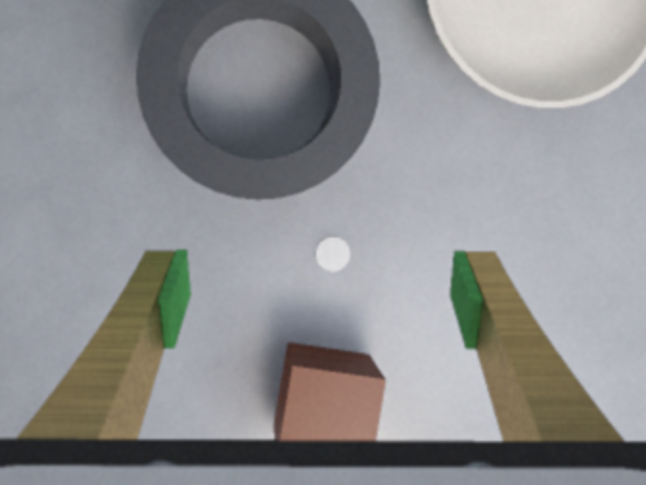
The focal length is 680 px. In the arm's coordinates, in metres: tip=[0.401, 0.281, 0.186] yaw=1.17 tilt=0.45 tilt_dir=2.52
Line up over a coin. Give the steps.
Coin: at (332, 254)
Where the gripper would land: (275, 205)
Gap right in the picture ≈ 0.030 m
Gap up in the picture ≈ -0.025 m
Picture right, in the arm's axes = (cos(yaw), sin(yaw)) = (cos(1.17), sin(1.17)) = (0.390, 0.921)
Picture up, in the arm's axes = (-sin(yaw), cos(yaw)) = (-0.921, 0.390)
Move = gap right × picture right + gap up × picture up = 0.030 × (0.390, 0.921) + (-0.025) × (-0.921, 0.390) = (0.035, 0.018) m
Target = tip + move = (0.401, 0.281) + (0.035, 0.018) = (0.436, 0.299) m
Distance to move = √(0.035² + 0.018²) = 0.039 m
Already lined up (within 0.02 m)? 0.039 ≥ 0.02, so no
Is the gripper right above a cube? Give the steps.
Cube: at (328, 393)
Where the gripper would land: (275, 205)
Gap right in the picture ≈ 0.023 m
Gap up in the picture ≈ -0.086 m
Picture right, in the arm's axes = (cos(yaw), sin(yaw)) = (cos(1.17), sin(1.17)) = (0.390, 0.921)
Picture up, in the arm's axes = (-sin(yaw), cos(yaw)) = (-0.921, 0.390)
Move = gap right × picture right + gap up × picture up = 0.023 × (0.390, 0.921) + (-0.086) × (-0.921, 0.390) = (0.088, -0.012) m
Target = tip + move = (0.401, 0.281) + (0.088, -0.012) = (0.489, 0.269) m
Distance to move = √(0.088² + (-0.012)²) = 0.089 m
Lined up (within 0.02 m)? 0.089 ≥ 0.02, so no
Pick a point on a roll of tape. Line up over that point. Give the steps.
Roll of tape: at (282, 4)
Where the gripper would land: (275, 205)
Gap right in the picture ≈ 0.002 m
Gap up in the picture ≈ 0.098 m
Picture right, in the arm's axes = (cos(yaw), sin(yaw)) = (cos(1.17), sin(1.17)) = (0.390, 0.921)
Picture up, in the arm's axes = (-sin(yaw), cos(yaw)) = (-0.921, 0.390)
Move = gap right × picture right + gap up × picture up = 0.002 × (0.390, 0.921) + 0.098 × (-0.921, 0.390) = (-0.089, 0.040) m
Target = tip + move = (0.401, 0.281) + (-0.089, 0.040) = (0.312, 0.321) m
Distance to move = √((-0.089)² + 0.040²) = 0.098 m
Already lined up (within 0.02 m)? 0.098 ≥ 0.02, so no
